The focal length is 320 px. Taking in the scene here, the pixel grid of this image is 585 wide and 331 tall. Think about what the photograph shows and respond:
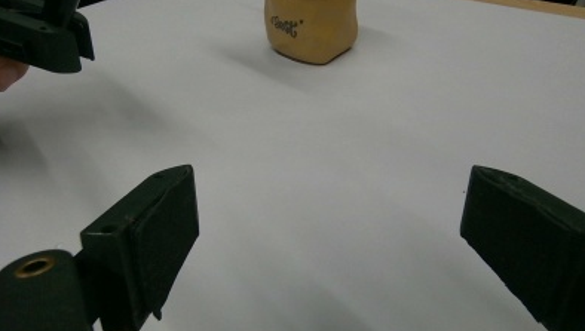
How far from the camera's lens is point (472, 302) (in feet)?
0.441

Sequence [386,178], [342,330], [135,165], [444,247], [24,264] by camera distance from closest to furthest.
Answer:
1. [24,264]
2. [342,330]
3. [444,247]
4. [386,178]
5. [135,165]

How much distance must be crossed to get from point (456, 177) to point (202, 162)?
15.6 centimetres

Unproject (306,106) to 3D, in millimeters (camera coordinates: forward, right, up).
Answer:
(245, 11, 45)

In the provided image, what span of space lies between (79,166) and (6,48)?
0.274 ft

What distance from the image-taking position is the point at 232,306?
5.70 inches

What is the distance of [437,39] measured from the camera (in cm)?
30.0

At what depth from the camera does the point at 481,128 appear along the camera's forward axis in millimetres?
209

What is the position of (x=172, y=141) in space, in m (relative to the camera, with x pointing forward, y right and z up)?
(0.231, -0.084, 0.017)

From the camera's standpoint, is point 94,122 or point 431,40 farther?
point 431,40

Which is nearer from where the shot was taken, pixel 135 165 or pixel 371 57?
pixel 135 165

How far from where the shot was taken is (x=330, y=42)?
0.891 ft

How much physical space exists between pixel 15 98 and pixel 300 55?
256mm

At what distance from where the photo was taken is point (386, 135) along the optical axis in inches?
8.39

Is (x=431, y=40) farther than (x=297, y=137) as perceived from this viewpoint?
Yes

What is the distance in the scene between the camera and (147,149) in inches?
8.97

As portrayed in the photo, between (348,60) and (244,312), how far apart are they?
22.7 centimetres

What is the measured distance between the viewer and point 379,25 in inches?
13.01

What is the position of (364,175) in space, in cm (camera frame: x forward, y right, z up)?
(19.0, 4.3, -0.6)

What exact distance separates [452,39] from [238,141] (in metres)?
0.225

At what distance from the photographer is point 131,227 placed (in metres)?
0.062

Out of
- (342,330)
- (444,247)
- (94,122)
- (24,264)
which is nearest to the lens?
(24,264)

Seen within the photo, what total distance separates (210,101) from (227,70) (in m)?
0.049
